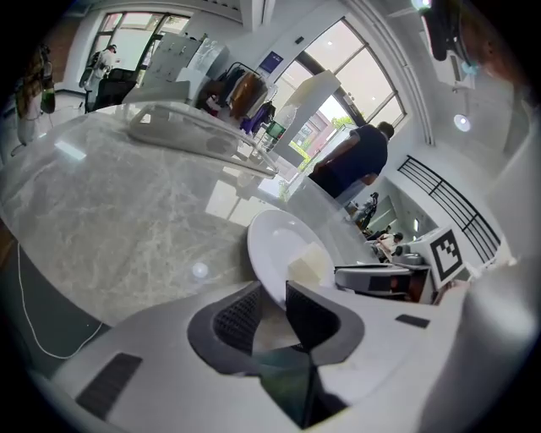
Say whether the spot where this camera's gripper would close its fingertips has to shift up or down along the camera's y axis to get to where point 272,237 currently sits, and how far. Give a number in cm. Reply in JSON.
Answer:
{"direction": "up", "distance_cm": 2.8}

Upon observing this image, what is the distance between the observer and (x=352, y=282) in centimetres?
15.0

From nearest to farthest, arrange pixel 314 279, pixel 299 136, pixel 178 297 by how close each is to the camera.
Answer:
pixel 178 297, pixel 314 279, pixel 299 136

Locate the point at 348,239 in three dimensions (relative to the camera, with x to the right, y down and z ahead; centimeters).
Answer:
(27.4, 8.4, 41.1)

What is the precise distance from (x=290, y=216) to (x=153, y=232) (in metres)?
0.154

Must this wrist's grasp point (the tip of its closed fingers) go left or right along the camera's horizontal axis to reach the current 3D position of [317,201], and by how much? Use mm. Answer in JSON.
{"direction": "right", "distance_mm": 165}

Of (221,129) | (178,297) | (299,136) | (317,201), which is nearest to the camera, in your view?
(178,297)

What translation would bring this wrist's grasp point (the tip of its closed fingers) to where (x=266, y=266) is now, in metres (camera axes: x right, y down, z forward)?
(-0.013, -0.005, 0.006)

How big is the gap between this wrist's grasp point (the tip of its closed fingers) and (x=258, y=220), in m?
0.065

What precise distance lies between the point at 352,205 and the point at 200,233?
470.8 centimetres

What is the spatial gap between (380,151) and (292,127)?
1.131 meters

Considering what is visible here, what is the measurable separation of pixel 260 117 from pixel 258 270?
294.3 centimetres

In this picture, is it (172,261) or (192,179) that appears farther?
(192,179)

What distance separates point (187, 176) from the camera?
0.475ft

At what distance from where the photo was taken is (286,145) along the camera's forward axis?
5.442 ft

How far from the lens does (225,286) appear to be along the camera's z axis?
94 mm

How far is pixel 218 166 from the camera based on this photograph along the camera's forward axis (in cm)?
20.7

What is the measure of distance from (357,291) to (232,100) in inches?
110.34

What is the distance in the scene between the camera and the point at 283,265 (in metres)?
0.137

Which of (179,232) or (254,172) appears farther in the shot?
(254,172)

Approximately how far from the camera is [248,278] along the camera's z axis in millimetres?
110

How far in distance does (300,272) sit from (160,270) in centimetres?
13.6

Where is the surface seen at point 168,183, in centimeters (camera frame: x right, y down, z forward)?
(-11.7, -3.7, 11.9)

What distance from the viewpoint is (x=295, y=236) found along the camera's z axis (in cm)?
17.5

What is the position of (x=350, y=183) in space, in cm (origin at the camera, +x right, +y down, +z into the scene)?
(77.8, -32.0, 112.6)

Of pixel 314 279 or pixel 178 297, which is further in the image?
pixel 314 279

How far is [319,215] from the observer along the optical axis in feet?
1.223
